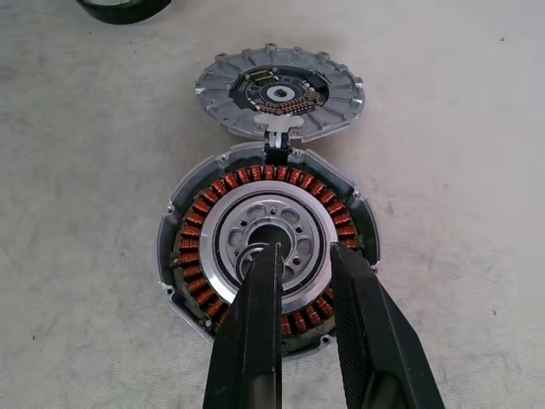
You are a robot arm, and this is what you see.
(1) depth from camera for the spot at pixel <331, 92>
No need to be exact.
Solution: 18 centimeters
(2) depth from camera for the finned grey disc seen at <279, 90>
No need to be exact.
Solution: 18 centimeters
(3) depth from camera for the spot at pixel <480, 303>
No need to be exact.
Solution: 16 centimeters
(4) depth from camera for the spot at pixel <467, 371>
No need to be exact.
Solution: 15 centimeters
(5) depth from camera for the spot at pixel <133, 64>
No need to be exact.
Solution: 21 centimeters
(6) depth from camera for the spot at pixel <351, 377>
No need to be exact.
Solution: 7 centimeters
